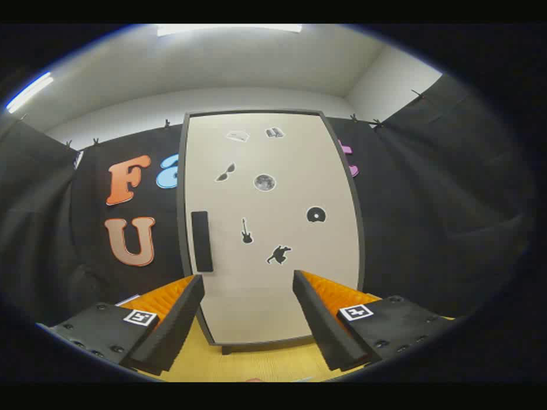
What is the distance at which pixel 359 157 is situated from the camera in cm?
103.5

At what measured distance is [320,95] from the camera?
72.29 inches

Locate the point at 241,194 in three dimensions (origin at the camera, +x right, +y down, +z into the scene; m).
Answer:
(-0.066, -0.026, 0.394)

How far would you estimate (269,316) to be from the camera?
0.35 meters

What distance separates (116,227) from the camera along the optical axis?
27.20 inches

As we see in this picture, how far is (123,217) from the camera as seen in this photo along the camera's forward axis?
0.71 metres

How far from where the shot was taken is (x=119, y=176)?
2.472 ft

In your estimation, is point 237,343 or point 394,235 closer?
point 237,343

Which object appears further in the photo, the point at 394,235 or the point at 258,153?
the point at 394,235

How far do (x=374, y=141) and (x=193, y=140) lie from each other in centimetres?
117.3

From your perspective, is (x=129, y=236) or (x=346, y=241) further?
(x=129, y=236)

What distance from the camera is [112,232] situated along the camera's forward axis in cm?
68.0

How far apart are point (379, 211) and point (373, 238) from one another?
0.18 metres

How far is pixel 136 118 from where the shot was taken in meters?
1.23

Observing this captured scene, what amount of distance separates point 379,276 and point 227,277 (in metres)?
0.89

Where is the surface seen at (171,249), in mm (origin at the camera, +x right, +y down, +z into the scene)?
(-431, 218, 717)

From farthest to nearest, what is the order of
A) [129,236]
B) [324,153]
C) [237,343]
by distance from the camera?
[129,236] → [324,153] → [237,343]

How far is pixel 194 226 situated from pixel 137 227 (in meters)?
0.59

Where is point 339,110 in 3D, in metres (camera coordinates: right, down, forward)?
(0.782, -1.213, 1.837)

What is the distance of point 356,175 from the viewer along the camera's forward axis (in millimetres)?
996

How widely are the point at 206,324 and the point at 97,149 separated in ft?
4.13

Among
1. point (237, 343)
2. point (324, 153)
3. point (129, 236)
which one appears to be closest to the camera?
point (237, 343)

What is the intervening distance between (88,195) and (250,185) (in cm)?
99.9
